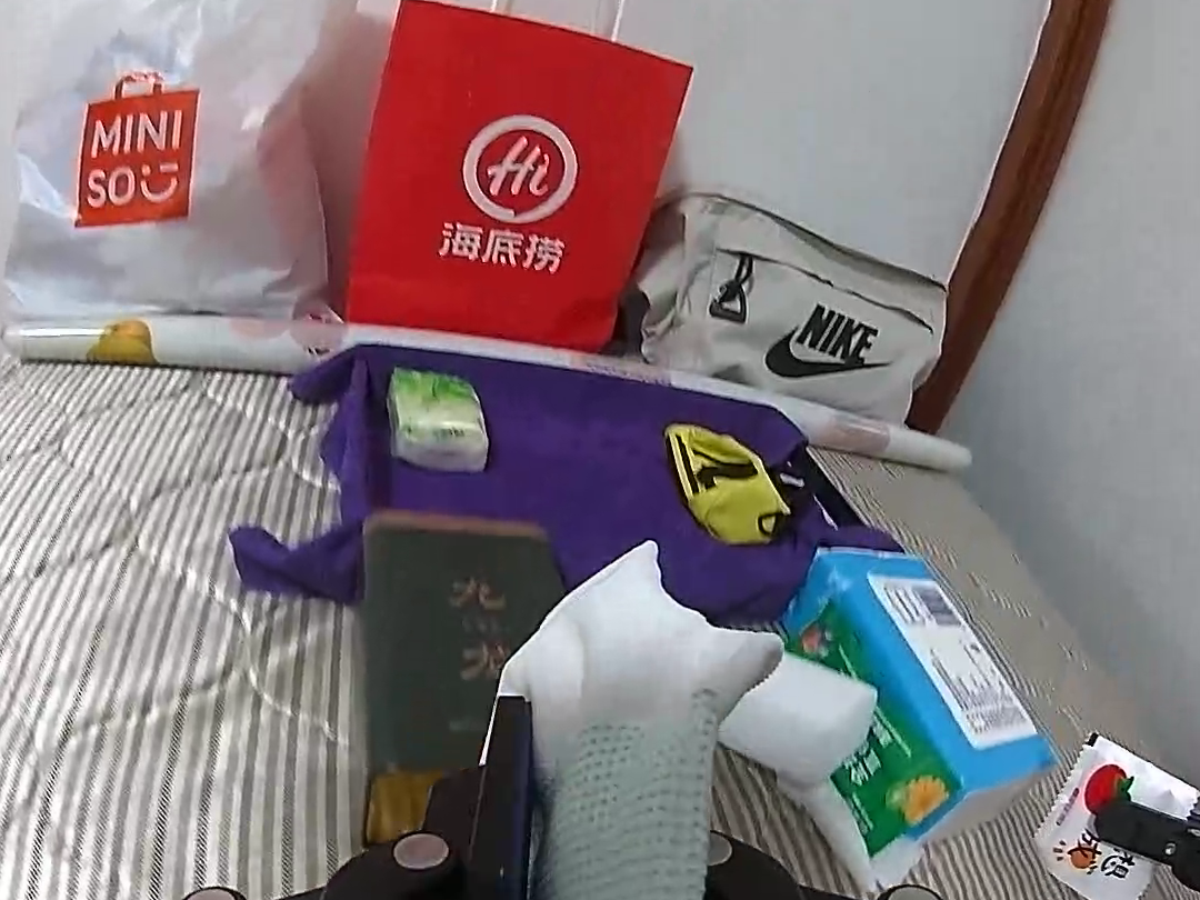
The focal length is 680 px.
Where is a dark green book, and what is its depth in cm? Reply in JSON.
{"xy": [451, 651], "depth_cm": 22.2}
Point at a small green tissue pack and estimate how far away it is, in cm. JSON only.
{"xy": [437, 418], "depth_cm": 40.0}
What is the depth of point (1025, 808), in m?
0.312
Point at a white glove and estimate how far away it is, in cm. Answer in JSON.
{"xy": [635, 840], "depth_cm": 7.5}
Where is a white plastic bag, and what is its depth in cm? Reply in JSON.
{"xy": [168, 140], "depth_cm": 32.5}
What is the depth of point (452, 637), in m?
0.227
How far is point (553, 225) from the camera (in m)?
0.490
